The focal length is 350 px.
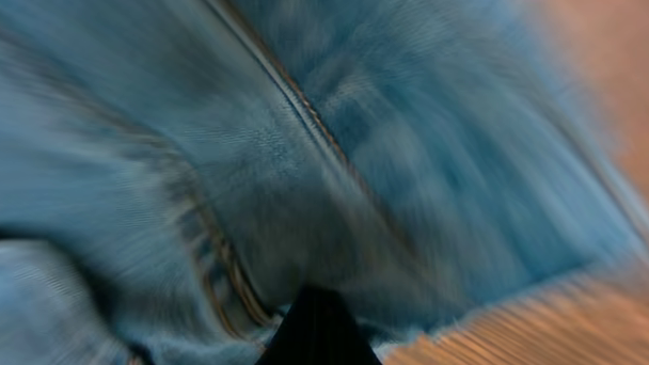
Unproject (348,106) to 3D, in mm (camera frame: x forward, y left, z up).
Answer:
(120, -8, 26)

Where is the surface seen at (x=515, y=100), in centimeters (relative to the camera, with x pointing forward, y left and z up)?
(12.0, -6.6, 2.8)

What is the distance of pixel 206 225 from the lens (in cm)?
13.4

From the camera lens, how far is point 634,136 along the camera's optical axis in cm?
12.6

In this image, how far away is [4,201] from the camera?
0.126 m

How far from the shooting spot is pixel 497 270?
0.142m

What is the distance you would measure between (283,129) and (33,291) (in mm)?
119

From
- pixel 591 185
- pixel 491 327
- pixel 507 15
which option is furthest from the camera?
pixel 491 327

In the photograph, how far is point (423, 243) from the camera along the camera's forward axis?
135 millimetres

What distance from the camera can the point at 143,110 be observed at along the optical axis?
12.0cm

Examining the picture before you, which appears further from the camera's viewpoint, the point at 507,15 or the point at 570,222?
the point at 570,222

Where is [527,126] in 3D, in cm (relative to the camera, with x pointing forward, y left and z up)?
(12.3, -7.2, 2.0)

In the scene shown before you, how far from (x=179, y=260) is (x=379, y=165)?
8.7 centimetres

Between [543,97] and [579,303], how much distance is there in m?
0.096

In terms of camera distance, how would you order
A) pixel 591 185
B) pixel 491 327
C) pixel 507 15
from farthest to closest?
1. pixel 491 327
2. pixel 591 185
3. pixel 507 15

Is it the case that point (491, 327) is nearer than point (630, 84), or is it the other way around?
point (630, 84)

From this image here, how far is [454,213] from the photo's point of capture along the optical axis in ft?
0.436

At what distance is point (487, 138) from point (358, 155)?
0.153ft

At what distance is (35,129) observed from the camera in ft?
0.390

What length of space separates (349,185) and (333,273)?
0.119ft

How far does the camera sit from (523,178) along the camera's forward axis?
13.0 centimetres
